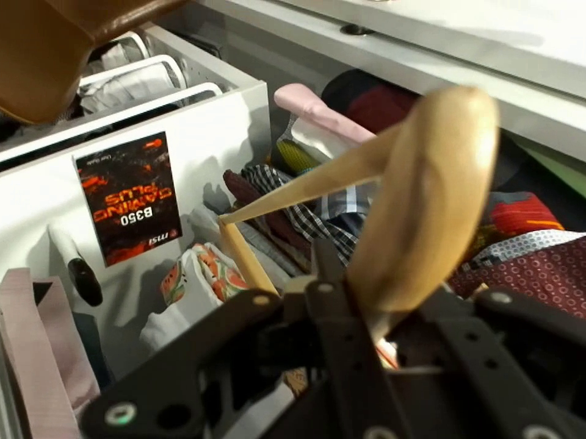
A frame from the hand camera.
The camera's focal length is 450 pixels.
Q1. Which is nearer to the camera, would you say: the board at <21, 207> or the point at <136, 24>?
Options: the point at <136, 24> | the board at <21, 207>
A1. the board at <21, 207>

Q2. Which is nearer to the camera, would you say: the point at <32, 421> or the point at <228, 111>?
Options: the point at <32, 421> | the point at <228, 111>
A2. the point at <32, 421>

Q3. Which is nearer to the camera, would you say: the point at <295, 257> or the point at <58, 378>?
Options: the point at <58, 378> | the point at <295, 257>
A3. the point at <58, 378>

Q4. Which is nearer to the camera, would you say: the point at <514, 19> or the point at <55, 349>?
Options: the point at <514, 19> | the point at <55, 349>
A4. the point at <55, 349>

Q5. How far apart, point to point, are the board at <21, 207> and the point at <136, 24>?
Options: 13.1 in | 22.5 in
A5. 22.5 in

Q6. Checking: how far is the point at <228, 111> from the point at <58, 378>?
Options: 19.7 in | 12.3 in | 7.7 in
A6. 19.7 in

